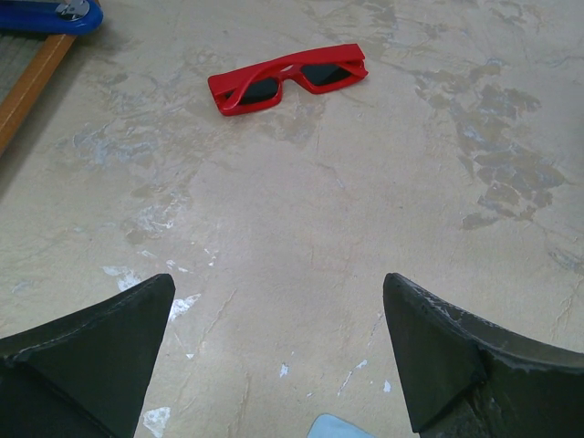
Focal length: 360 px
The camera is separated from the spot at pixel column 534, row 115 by 34.3 centimeters.
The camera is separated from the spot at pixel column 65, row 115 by 30.1 centimeters.
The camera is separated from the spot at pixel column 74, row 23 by 29.5 centimeters.
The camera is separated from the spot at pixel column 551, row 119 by 34.2 centimeters.
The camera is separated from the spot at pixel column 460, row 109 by 33.8 centimeters.
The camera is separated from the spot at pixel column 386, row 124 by 32.4 centimeters.
